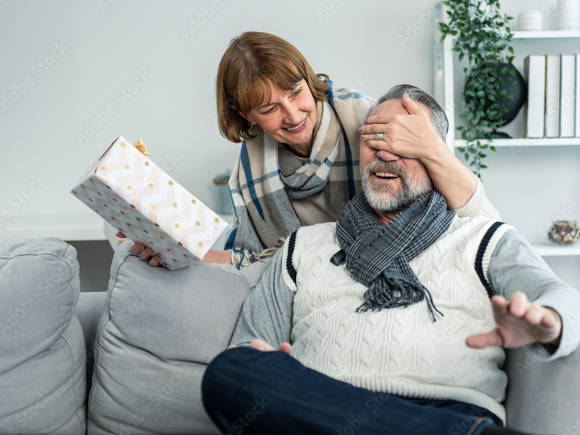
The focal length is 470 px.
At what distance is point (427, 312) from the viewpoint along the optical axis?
3.42 ft

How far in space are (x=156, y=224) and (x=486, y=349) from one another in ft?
2.47

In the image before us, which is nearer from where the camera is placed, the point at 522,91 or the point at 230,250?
the point at 230,250

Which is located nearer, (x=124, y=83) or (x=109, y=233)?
(x=109, y=233)

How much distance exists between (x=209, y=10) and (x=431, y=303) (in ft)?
6.18

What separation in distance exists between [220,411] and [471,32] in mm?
1890

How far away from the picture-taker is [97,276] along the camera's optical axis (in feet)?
8.55

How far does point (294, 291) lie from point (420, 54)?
1.58 metres

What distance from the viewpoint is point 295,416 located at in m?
0.78

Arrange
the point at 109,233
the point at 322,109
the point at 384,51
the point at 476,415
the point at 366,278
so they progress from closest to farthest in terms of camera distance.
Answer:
the point at 476,415 → the point at 366,278 → the point at 322,109 → the point at 109,233 → the point at 384,51

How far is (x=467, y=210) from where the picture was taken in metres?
1.26

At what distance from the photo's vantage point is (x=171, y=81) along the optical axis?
2.36 meters

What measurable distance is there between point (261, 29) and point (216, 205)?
90cm

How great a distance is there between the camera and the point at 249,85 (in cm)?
140

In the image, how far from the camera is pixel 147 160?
1065mm

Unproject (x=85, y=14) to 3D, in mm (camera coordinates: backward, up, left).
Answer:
(-2324, 1000, 1010)

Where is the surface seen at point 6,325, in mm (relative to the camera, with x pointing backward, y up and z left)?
(-1081, -249, 651)

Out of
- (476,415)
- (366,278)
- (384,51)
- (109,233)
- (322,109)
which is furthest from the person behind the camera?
(384,51)

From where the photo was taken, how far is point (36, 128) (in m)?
2.41

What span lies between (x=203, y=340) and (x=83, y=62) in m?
1.77

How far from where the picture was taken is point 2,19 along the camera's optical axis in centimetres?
234

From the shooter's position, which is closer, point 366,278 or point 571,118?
point 366,278

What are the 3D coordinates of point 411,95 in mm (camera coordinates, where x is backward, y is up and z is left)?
(-1318, 339, -337)
